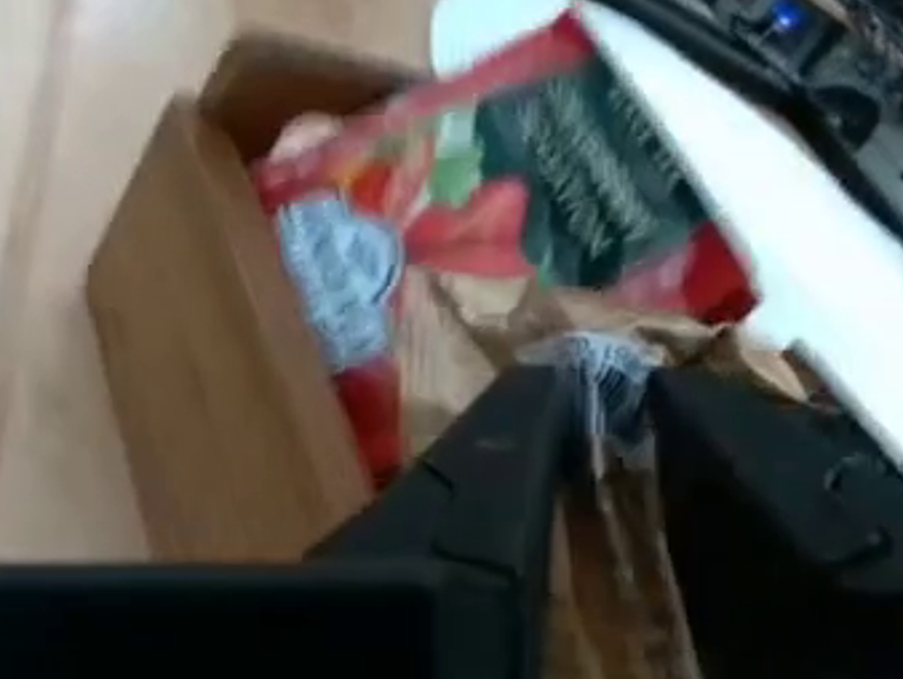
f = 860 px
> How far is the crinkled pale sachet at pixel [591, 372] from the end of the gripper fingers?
Looks like 1.2 cm.
